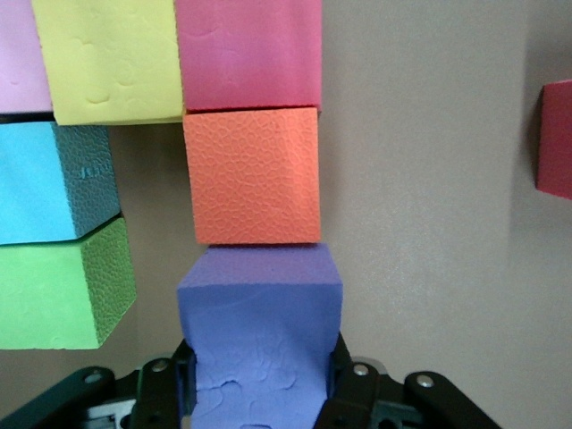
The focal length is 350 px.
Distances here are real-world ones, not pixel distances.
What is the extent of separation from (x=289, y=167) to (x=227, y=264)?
4.9 cm

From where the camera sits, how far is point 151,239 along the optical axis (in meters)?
0.232

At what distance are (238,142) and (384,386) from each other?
0.109 metres

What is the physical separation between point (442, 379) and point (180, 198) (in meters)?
0.176

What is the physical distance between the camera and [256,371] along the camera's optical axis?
0.125 m

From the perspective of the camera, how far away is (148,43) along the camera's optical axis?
14.6 centimetres

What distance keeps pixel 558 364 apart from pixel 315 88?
240 mm

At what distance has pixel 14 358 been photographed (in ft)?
0.880

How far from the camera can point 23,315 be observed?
0.182 m

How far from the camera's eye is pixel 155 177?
221 millimetres

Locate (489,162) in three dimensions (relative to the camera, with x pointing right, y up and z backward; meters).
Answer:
(0.116, 0.033, -0.200)

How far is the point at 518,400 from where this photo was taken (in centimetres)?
23.7

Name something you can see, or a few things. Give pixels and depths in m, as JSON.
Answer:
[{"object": "purple block", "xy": [260, 343], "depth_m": 0.123}, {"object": "orange block", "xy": [252, 175], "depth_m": 0.153}]

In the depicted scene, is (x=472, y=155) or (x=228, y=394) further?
(x=472, y=155)

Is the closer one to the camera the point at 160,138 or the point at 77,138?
the point at 77,138

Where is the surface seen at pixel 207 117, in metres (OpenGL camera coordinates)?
(-0.035, 0.043, -0.149)

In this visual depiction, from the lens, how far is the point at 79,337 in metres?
0.187

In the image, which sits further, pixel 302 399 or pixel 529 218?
pixel 529 218
